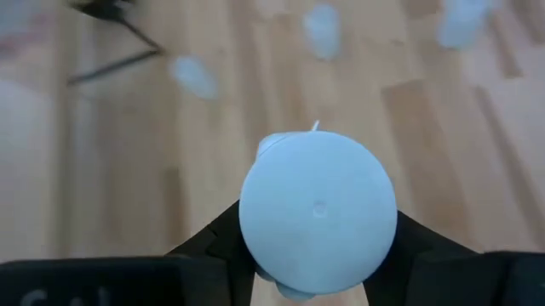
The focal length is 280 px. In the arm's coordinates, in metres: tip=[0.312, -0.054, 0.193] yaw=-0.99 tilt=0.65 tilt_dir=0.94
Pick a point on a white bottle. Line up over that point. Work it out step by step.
White bottle: at (317, 213)
Where the gripper would land: (300, 204)
Gap right in the image ≈ 0.011 m
Gap up in the image ≈ -0.006 m
Image right, in the arm's axes = (cos(yaw), sin(yaw)) = (cos(-0.99), sin(-0.99)) = (0.549, -0.836)
Image up, in the arm's axes = (-sin(yaw), cos(yaw)) = (0.836, 0.549)
Move = gap right * image right + gap up * image up = 0.011 * (0.549, -0.836) + (-0.006) * (0.836, 0.549) = (0.001, -0.012) m
Target = tip + move = (0.312, -0.054) + (0.001, -0.012) = (0.313, -0.066) m
Length of the move = sqrt(0.001^2 + (-0.012)^2) = 0.012 m
Lined up to begin with (within 0.02 m)? 0.012 < 0.02, so yes
